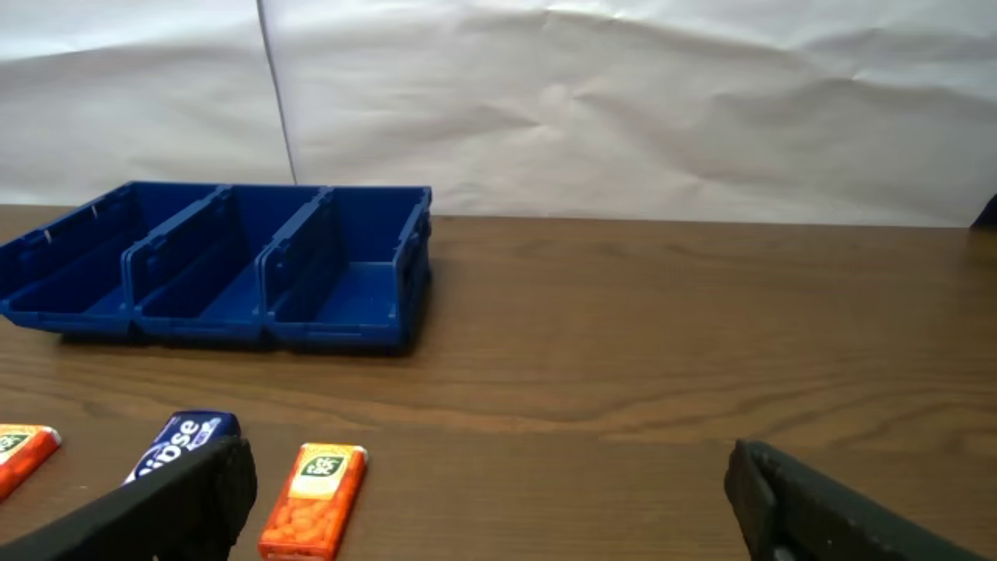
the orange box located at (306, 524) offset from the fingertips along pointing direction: 8.9 cm
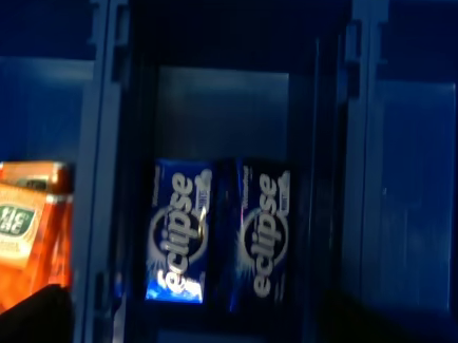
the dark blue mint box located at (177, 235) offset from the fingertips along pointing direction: 7.2 cm
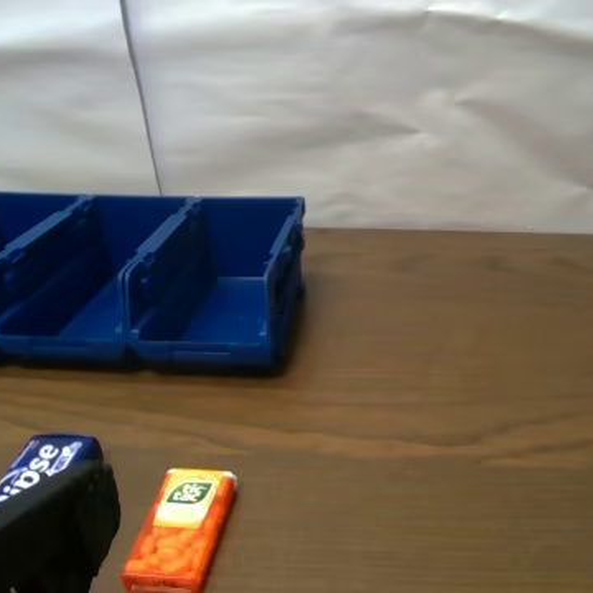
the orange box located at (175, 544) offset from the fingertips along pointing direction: 9.4 cm
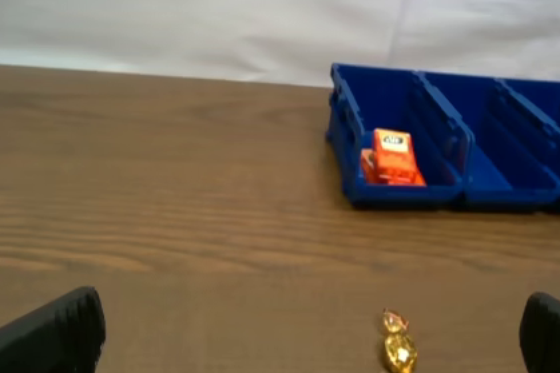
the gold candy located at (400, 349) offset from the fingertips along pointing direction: 11.9 cm
